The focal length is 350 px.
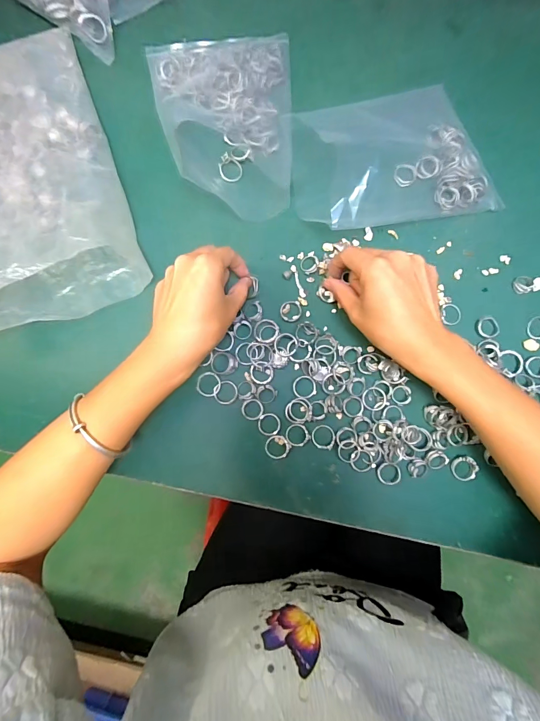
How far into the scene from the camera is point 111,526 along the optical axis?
3.329 feet

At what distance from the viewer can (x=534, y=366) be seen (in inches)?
13.45

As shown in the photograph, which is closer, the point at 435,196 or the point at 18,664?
the point at 18,664

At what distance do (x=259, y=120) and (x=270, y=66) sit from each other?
57 millimetres

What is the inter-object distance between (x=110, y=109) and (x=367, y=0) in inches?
11.50

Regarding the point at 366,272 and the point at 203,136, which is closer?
the point at 366,272

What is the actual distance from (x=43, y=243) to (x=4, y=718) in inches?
11.00

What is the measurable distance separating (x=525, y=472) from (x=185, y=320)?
27.9cm

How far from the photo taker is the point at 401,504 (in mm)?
324

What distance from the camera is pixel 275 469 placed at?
326 mm

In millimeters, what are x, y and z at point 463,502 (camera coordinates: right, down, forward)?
(179, 131, 326)

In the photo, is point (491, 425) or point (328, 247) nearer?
point (491, 425)

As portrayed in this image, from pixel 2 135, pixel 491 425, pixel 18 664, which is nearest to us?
pixel 18 664

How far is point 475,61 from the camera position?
0.378 meters

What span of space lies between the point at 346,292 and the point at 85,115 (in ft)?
1.004

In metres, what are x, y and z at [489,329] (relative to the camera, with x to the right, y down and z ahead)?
(0.216, -0.030, 0.347)

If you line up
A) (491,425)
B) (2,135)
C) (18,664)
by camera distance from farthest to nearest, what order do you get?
(2,135)
(491,425)
(18,664)

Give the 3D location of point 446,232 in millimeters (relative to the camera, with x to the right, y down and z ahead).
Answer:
(179, -131, 359)

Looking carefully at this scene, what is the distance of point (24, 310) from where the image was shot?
1.062 feet

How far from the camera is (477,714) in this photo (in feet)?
0.627

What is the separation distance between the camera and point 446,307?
13.65 inches

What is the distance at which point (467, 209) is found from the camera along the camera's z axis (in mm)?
357

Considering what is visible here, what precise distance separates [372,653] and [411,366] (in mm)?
194
